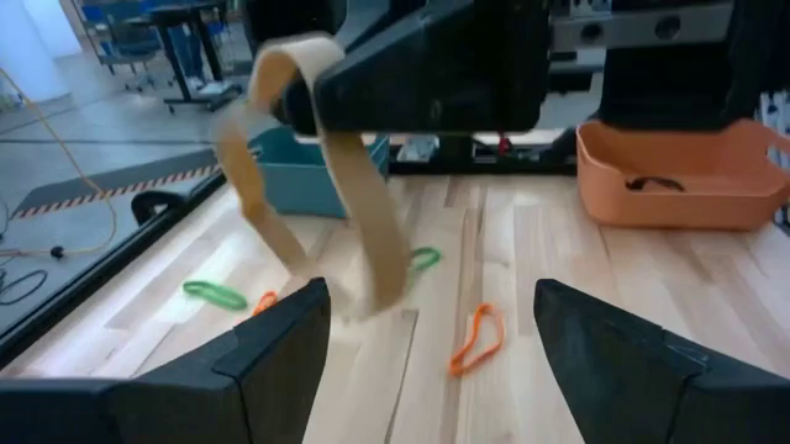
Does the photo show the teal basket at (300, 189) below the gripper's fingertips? no
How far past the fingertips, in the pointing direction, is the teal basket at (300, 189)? roughly 0.386 m
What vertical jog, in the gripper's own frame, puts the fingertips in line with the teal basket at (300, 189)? 0.072 m down
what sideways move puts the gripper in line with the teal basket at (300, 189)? 0.134 m left
